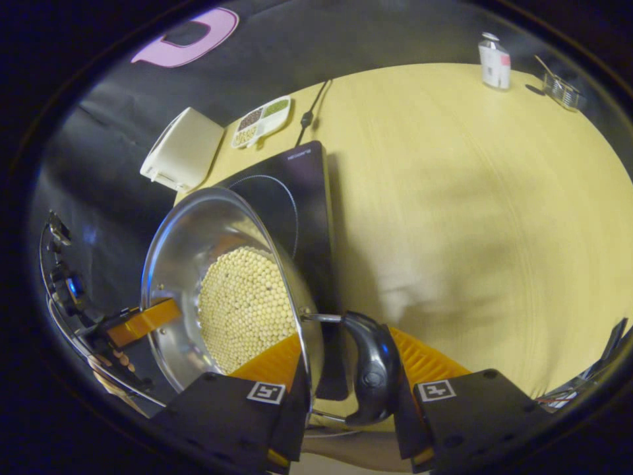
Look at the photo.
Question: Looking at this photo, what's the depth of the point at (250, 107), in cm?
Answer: roughly 47.9 centimeters

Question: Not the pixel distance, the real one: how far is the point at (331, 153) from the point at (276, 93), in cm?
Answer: roughly 34.0 centimeters

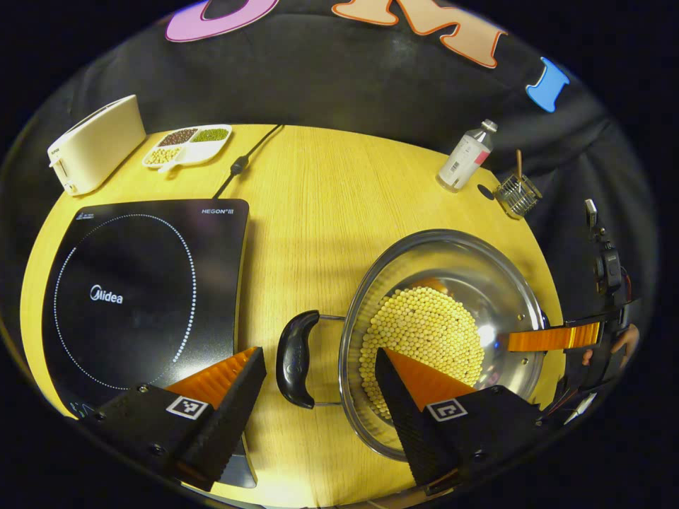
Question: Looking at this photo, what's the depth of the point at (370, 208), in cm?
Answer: roughly 30.6 centimeters

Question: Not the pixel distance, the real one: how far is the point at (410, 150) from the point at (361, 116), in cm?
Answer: roughly 13.4 centimeters

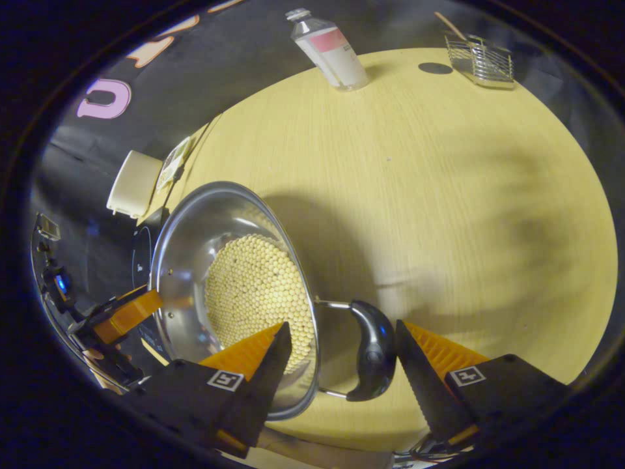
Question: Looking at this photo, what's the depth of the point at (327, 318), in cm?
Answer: roughly 18.4 centimeters

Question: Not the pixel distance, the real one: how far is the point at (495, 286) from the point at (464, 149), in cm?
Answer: roughly 15.4 centimeters

